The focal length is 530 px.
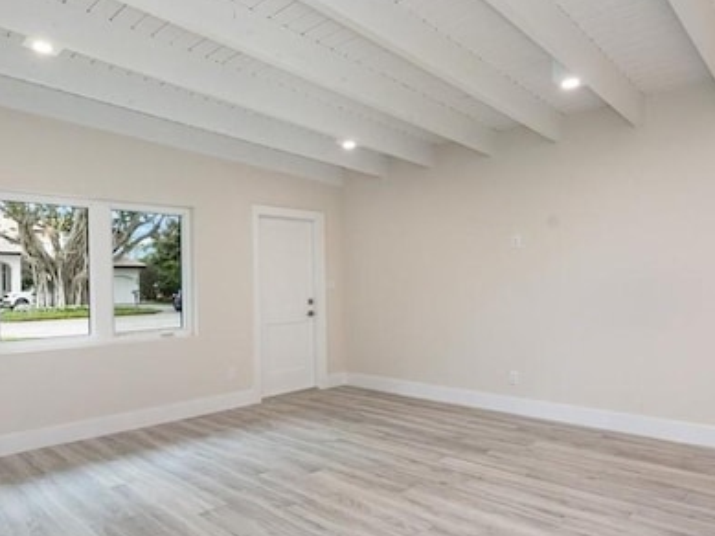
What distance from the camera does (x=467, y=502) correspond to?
3098 millimetres

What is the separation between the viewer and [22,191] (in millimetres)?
3900

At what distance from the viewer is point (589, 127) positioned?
15.9 ft

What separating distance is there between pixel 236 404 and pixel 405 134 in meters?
3.18

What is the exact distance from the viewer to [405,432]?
14.8 feet

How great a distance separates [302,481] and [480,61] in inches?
116

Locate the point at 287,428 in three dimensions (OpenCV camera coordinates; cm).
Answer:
(-63, 142, 458)

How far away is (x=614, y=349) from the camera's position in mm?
4669

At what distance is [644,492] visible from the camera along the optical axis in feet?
10.8

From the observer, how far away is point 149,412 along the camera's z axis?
458cm

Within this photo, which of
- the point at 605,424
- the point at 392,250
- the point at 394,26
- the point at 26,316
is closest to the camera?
the point at 394,26

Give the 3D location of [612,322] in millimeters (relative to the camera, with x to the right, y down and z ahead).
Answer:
(2105, 467, 4686)

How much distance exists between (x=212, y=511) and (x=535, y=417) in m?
3.24

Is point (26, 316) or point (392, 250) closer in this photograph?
point (26, 316)

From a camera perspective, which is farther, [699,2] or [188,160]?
[188,160]

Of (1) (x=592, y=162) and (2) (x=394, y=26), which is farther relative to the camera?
(1) (x=592, y=162)

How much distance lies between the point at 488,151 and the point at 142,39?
3.29m

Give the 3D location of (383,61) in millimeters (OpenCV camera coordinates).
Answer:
(149, -1343, 3597)

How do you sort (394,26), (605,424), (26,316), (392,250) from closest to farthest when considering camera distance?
1. (394,26)
2. (26,316)
3. (605,424)
4. (392,250)

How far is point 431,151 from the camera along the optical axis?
19.0ft

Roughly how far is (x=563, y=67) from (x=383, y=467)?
2.84 metres

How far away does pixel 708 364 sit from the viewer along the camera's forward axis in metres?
4.26

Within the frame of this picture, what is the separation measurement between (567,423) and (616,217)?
1815 millimetres
